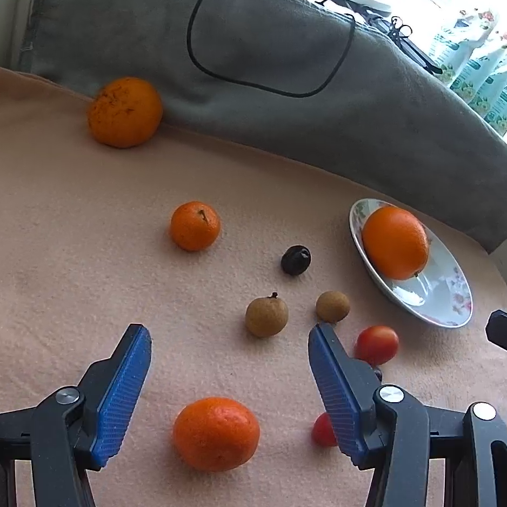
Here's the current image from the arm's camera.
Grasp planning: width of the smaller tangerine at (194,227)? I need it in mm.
36 mm
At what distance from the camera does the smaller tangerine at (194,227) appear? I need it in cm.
23.3 cm
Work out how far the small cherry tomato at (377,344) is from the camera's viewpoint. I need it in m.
0.220 m
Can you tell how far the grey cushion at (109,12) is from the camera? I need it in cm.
26.0 cm
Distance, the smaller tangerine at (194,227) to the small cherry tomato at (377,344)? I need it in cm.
15.9 cm
